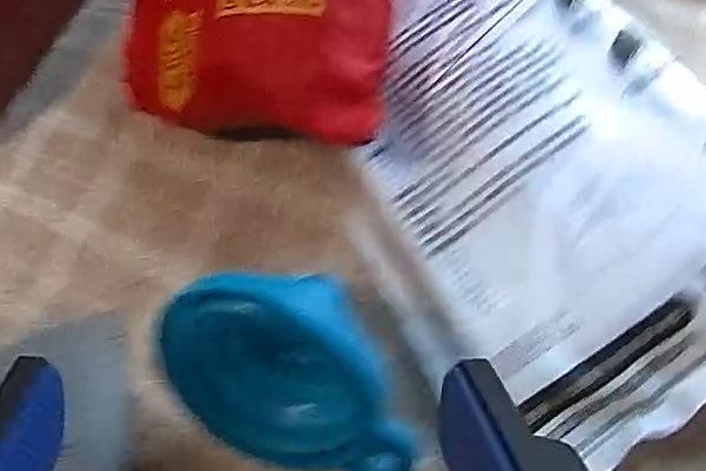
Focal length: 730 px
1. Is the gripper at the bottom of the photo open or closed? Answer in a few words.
It is open
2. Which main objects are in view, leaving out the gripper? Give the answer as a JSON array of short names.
["blue funnel", "red packet", "white printed bag", "beige checked cloth"]
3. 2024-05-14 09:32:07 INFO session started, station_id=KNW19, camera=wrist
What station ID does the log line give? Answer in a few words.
KNW19
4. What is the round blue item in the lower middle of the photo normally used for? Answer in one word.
Pouring
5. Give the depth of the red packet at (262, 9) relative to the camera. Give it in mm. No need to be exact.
211 millimeters
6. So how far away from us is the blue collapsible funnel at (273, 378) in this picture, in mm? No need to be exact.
182 millimeters
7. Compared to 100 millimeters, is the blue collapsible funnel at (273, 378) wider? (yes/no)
No
